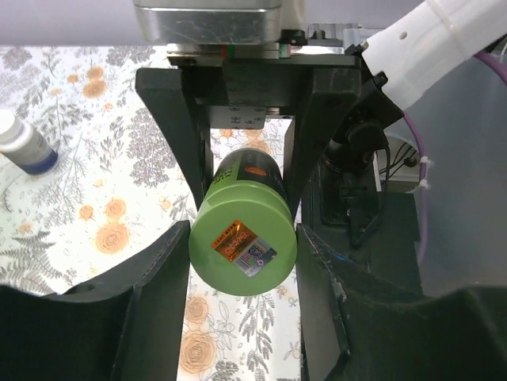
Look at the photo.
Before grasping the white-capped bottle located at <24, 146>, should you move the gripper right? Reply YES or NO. NO
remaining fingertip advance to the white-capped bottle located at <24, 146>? Approx. 21.1 cm
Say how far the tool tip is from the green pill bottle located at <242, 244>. Approx. 1.3 cm
